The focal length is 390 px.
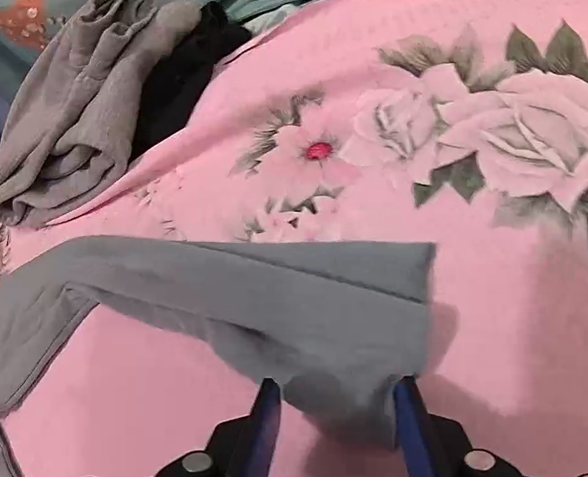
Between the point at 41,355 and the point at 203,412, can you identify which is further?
the point at 41,355

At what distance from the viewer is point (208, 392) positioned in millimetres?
152

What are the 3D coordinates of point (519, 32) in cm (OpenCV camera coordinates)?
(12.9, -13.2, 18.0)

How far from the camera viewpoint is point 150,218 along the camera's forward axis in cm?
25.0

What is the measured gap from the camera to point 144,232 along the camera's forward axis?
24.4 centimetres

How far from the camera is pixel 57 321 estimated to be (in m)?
0.227

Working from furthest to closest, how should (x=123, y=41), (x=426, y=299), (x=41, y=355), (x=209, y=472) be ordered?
(x=123, y=41) > (x=41, y=355) > (x=426, y=299) > (x=209, y=472)

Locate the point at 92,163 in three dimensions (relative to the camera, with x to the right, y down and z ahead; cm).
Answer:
(-16.2, -6.4, 27.6)

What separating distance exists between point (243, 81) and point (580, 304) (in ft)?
0.847

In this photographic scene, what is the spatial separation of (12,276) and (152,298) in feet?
0.860

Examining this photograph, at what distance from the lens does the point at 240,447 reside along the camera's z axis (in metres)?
0.080

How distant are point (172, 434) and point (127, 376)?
0.159 ft

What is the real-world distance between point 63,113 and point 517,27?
32.5cm

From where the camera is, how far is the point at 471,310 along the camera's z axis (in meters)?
0.124

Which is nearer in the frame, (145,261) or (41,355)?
(145,261)

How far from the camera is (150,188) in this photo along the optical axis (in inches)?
10.77

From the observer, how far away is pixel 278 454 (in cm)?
12.3

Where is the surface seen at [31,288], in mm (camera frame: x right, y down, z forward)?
(-230, 33, 278)

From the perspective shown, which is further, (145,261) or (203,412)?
(145,261)

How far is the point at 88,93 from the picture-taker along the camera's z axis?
0.816 feet

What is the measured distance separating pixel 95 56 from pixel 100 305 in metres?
0.182

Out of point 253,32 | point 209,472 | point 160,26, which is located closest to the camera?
point 209,472

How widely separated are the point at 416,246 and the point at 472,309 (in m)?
0.034
